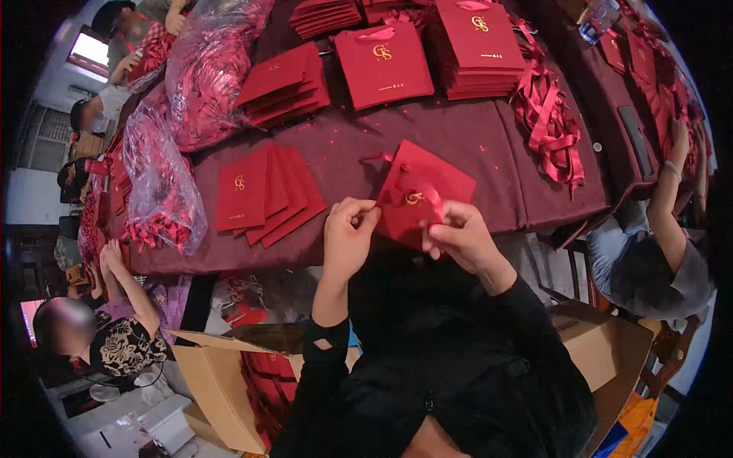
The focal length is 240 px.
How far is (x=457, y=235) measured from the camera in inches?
9.85

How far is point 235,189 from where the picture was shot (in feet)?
1.318

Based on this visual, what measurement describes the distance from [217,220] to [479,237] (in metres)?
0.469

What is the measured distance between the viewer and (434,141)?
36.0 centimetres

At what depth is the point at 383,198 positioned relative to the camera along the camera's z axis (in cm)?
32.6

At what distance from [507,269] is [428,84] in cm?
32.0

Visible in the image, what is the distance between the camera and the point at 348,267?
29.3cm

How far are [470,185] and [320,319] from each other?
30.9 centimetres

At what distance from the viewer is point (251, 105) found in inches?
14.12

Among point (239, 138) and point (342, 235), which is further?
point (239, 138)

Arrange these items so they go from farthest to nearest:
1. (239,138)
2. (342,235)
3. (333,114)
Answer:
(239,138) > (333,114) > (342,235)

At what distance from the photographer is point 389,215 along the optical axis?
331 millimetres

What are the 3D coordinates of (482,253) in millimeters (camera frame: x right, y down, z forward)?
(141, 28, 258)

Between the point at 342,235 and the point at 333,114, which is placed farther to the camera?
the point at 333,114

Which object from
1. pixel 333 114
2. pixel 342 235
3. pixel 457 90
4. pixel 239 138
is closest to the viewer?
pixel 342 235

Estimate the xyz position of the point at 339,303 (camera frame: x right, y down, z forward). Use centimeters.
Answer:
(-3.8, 10.4, 32.1)

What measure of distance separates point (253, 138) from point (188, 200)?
0.600 feet

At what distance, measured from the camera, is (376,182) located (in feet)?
1.234

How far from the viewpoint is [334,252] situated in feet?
0.946

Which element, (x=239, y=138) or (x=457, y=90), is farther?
(x=239, y=138)

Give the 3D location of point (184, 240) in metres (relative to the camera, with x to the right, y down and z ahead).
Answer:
(-0.408, 0.025, 0.412)

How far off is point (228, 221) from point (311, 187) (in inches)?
7.31

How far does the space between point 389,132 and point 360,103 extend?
7.0 cm
